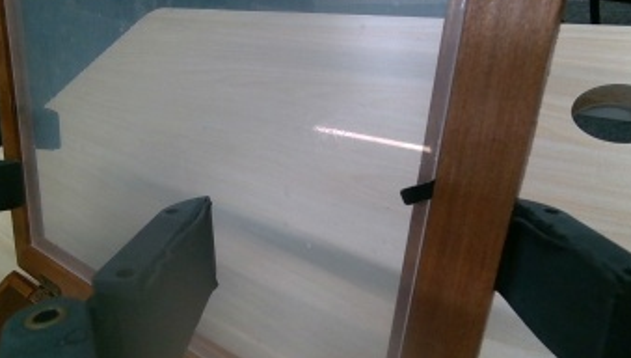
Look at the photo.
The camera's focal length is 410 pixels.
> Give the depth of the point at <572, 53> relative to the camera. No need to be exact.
about 28 centimetres
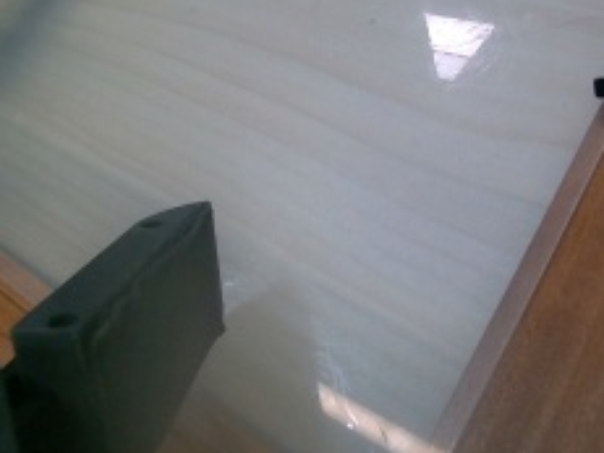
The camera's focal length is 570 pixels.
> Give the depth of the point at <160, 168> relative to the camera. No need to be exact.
about 18 centimetres
